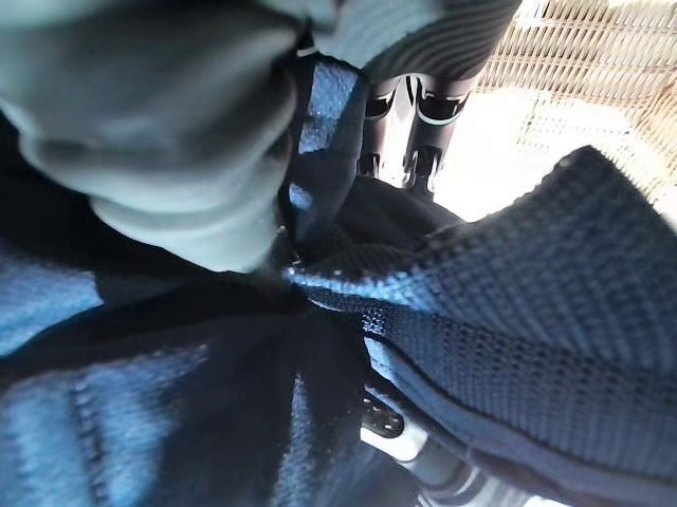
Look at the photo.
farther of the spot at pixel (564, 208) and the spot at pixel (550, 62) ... The spot at pixel (550, 62).
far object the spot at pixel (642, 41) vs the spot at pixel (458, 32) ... The spot at pixel (642, 41).
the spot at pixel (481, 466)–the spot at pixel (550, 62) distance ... 54.6 centimetres.
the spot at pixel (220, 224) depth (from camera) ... 6.4 centimetres.
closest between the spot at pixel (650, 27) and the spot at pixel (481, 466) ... The spot at pixel (481, 466).
